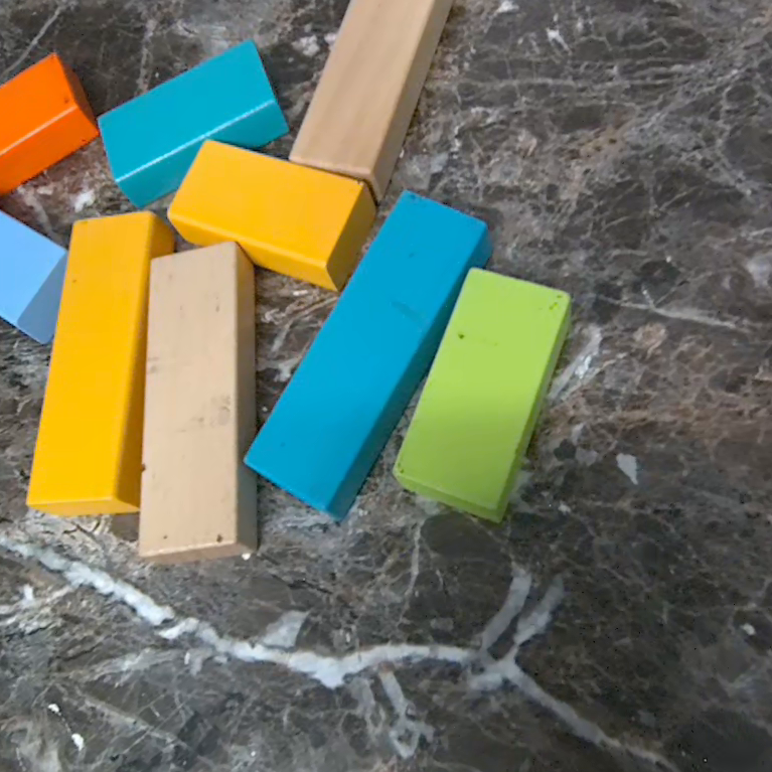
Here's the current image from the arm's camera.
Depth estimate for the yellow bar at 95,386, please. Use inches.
8.1 inches.
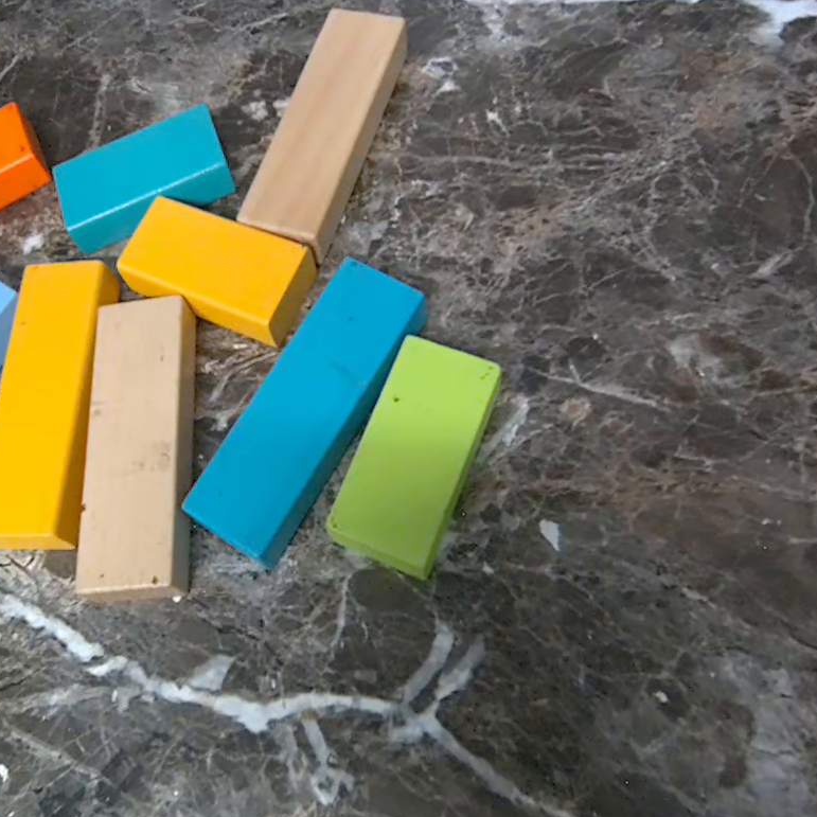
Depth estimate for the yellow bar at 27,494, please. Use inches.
8.6 inches.
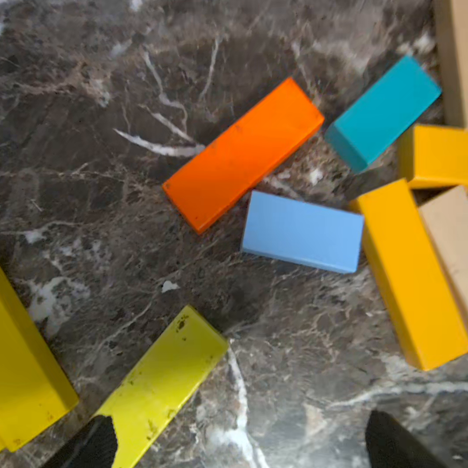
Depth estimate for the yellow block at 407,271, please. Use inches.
6.1 inches.
